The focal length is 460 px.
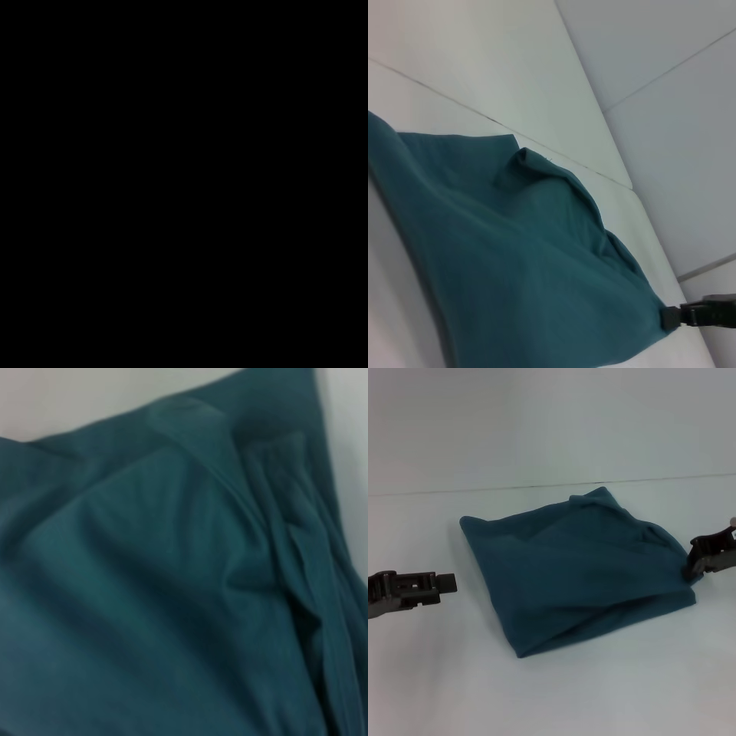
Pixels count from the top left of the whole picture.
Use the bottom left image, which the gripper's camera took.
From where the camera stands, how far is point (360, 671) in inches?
9.39

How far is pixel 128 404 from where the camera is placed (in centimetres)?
36.6

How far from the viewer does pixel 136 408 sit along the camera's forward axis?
36.0cm

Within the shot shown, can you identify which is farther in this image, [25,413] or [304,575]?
[25,413]

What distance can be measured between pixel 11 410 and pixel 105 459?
0.130 metres

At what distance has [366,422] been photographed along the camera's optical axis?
27.6 cm

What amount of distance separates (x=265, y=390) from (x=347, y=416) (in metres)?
0.059

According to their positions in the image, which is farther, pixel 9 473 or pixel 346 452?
pixel 9 473

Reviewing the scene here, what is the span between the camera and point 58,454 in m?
0.376

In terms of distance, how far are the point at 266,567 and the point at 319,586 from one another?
3.3 centimetres

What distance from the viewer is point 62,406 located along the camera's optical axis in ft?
1.306

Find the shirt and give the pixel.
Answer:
(150, 597)

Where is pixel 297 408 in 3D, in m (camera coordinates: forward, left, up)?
(0.298, -0.073, 0.093)

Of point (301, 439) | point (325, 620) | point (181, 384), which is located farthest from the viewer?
point (181, 384)

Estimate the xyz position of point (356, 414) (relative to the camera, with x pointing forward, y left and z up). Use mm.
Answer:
(281, -105, 84)

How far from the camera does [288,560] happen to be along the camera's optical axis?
263 mm

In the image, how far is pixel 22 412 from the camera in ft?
1.371

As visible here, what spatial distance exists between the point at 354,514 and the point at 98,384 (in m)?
0.238
